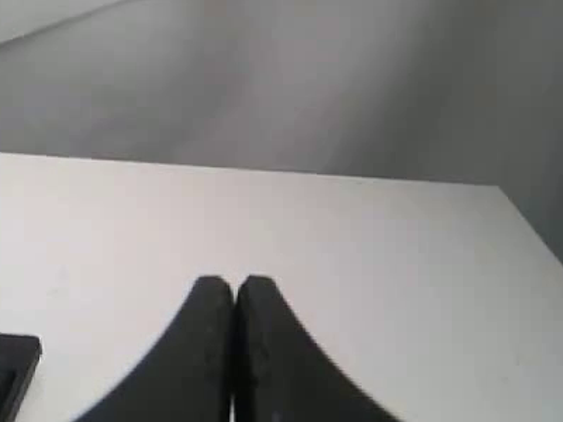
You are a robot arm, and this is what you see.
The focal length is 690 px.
Please tell me the depth of the spot at <227, 86> as seen from the camera. Report lengths in centimeters. Digits only.
91.0
Which of the spot at <289, 113> or the spot at <66, 376> is the shorter distance from the camera?
spot at <66, 376>
I want to know how far the spot at <137, 156> is from the camera. Report lengths in centimeters. Digits only.
95.9
Which is nearest the camera out of the spot at <213, 82> and the spot at <109, 173>?
spot at <109, 173>
What depth would a depth sensor at the camera report for the spot at <318, 144> in centimeters? Digits only.
95.7
